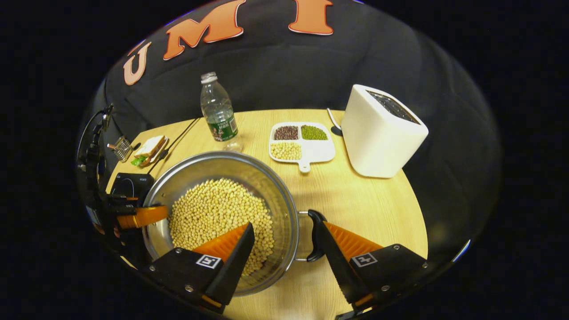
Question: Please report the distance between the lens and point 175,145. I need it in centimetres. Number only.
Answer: 33.6

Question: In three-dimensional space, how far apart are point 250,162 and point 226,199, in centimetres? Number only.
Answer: 9.0

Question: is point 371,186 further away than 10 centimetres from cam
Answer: Yes.

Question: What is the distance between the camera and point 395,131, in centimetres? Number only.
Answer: 16.0

